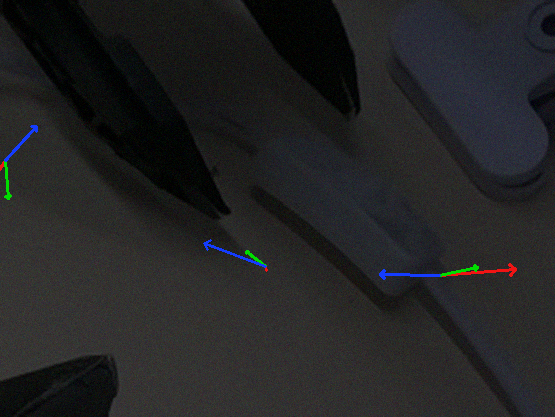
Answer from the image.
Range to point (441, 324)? About 24.0cm.
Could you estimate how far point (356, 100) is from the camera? About 26.8cm.
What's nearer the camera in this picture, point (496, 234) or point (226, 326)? Point (226, 326).
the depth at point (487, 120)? About 27.1cm.
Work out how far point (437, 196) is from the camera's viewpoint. About 26.9cm.
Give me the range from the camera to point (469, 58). About 28.2cm.
